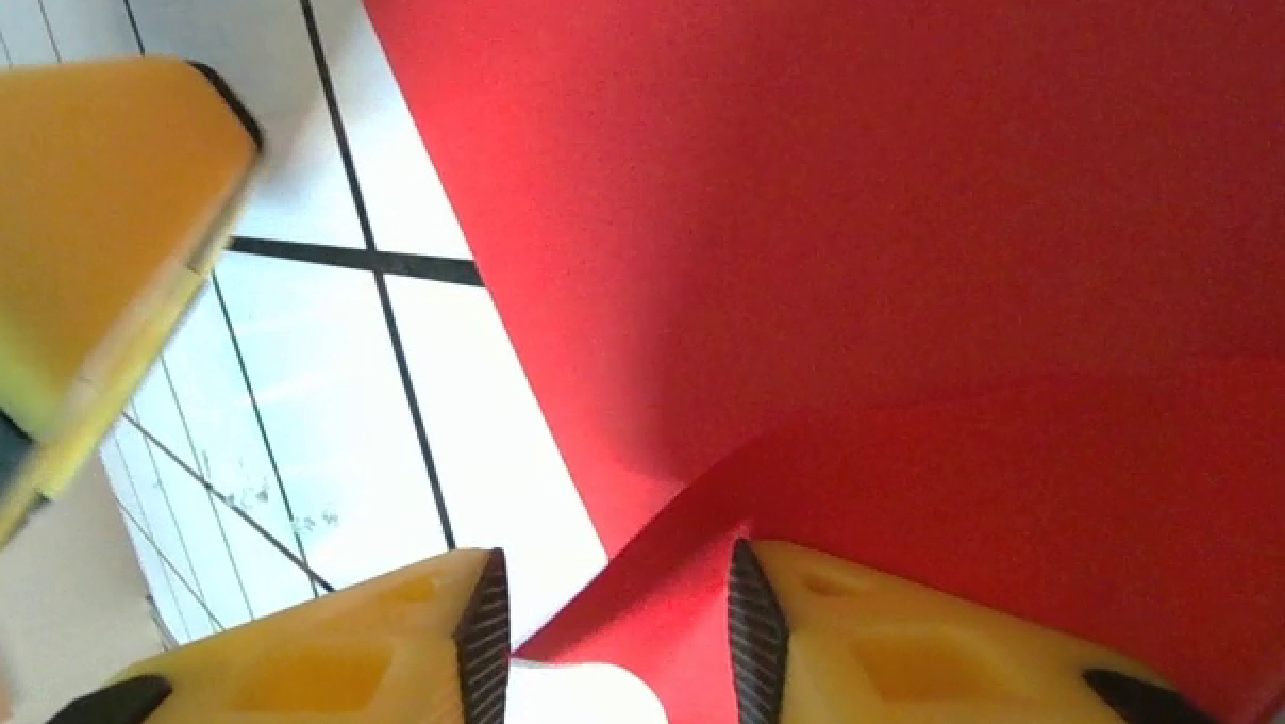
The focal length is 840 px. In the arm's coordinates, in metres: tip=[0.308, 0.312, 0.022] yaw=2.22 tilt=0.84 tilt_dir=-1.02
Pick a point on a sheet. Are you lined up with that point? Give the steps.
Sheet: at (839, 118)
Going straight down, the gripper lands at: (671, 554)
Offset right in the image ≈ 0.015 m
Offset up in the image ≈ 0.053 m
Image right, in the arm's axes = (cos(yaw), sin(yaw)) = (cos(2.22), sin(2.22)) = (-0.605, 0.797)
Image up, in the arm's axes = (-sin(yaw), cos(yaw)) = (-0.797, -0.605)
Move = offset right × image right + offset up × image up = 0.015 × (-0.605, 0.797) + 0.053 × (-0.797, -0.605) = (-0.051, -0.020) m
Goal = tip + move = (0.308, 0.312) + (-0.051, -0.020) = (0.257, 0.292) m
Length of the move = √((-0.051)² + (-0.020)²) = 0.055 m
Lined up (within 0.02 m)? 0.055 ≥ 0.02, so no
